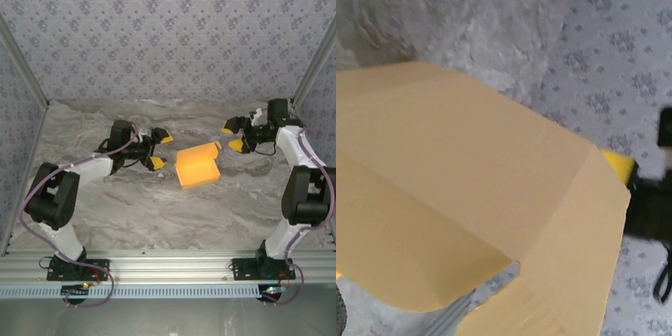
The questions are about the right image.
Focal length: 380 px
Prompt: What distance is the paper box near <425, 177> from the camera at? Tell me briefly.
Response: The camera is 13.8 cm from the paper box near <425, 177>.

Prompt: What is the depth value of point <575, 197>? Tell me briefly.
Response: The camera is 17.7 cm from point <575, 197>.

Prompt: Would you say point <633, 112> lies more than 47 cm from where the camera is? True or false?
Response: true

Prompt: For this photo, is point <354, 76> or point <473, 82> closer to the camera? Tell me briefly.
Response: Point <354, 76> is closest.

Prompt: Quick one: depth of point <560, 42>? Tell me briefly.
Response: Depth: 68.4 cm.

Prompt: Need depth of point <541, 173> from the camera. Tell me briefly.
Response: That's 17.6 cm.

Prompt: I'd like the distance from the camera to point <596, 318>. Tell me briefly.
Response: I'd estimate 13.7 cm.

